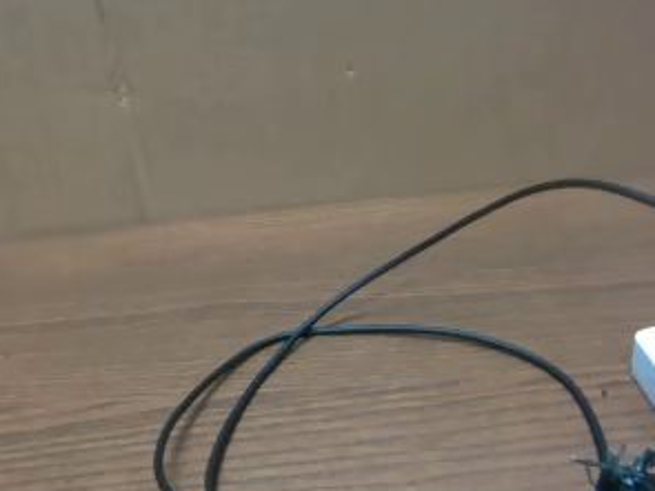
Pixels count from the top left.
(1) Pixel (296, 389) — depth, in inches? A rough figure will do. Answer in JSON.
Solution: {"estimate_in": 16}
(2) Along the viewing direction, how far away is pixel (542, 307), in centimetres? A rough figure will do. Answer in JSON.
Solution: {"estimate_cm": 46}
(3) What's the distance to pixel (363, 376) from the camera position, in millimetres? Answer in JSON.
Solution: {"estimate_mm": 417}
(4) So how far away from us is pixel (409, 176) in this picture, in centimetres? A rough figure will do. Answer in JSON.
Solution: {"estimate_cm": 63}
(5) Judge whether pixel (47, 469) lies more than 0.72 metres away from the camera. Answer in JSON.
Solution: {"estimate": false}
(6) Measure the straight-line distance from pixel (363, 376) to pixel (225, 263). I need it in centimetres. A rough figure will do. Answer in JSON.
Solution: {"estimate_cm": 18}
